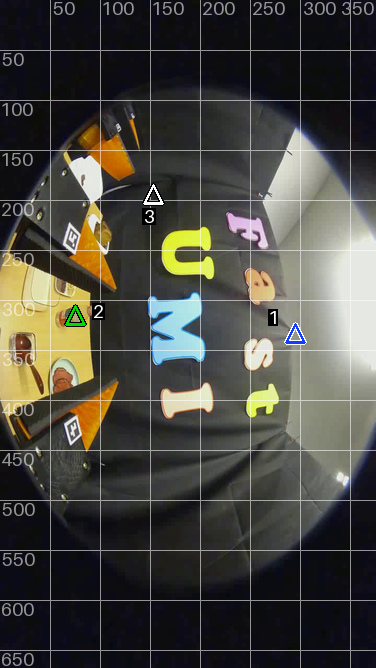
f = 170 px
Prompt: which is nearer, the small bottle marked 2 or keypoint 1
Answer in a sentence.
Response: Of the small bottle marked 2 and keypoint 1, the one in front from the camera's view is the small bottle marked 2.

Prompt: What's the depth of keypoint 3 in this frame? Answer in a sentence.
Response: The scene depth at keypoint 3 is 75.2 centimetres.

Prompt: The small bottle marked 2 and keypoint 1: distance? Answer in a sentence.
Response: In the real scene, the small bottle marked 2 and keypoint 1 are separated by 256.0 centimetres, point to point.

